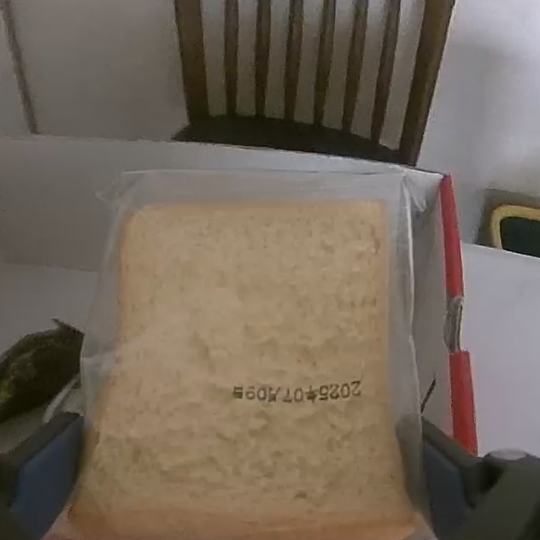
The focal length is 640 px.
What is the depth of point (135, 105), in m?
1.19
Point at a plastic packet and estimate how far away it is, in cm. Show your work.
Location: (249, 379)
Opposite edges: (83, 384), (417, 383)
Apparent span = sqrt((417 - 83)**2 + (384 - 383)**2) = 334 px
Real span ~ 7.4 cm
Distance from the camera = focal length * real span / apparent span = 640 * 7.4 / 334 = 14.2 cm
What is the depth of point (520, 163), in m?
1.13
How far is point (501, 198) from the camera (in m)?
1.20
